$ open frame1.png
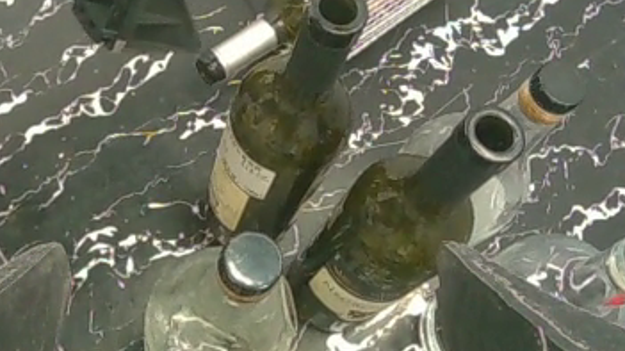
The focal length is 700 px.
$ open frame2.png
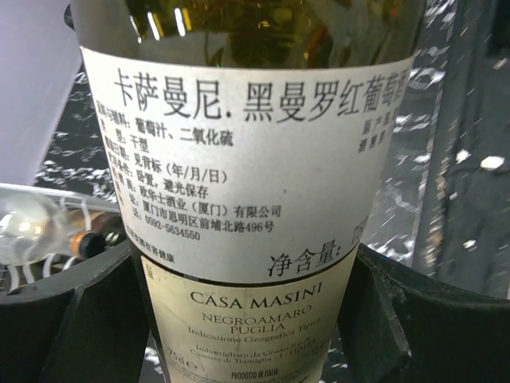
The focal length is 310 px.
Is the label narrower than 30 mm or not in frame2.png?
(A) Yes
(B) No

B

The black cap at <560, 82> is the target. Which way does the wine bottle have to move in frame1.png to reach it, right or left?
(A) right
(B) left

A

